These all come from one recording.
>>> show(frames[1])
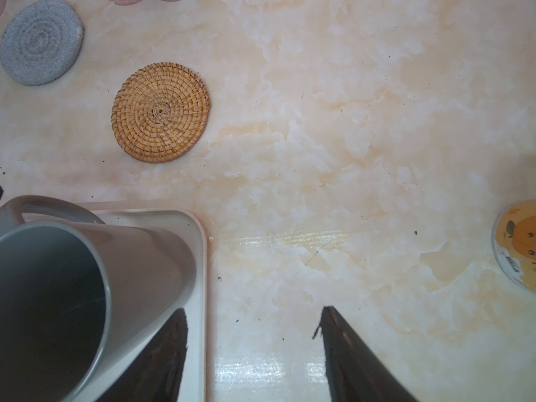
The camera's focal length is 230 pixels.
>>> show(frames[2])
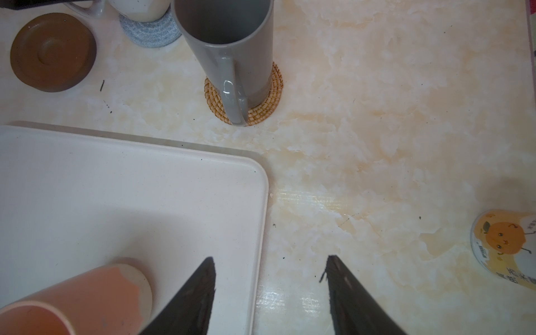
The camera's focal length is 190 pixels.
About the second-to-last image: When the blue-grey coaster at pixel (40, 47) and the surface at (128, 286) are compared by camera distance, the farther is the blue-grey coaster at pixel (40, 47).
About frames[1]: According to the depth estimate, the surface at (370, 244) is 214 mm from the camera.
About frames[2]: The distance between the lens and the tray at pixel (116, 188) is 242 mm.
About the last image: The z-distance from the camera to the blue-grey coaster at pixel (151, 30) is 272 mm.
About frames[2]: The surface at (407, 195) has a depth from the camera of 240 mm.
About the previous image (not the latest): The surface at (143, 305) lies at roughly 124 mm from the camera.
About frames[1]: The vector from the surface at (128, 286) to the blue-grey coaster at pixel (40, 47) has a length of 319 mm.
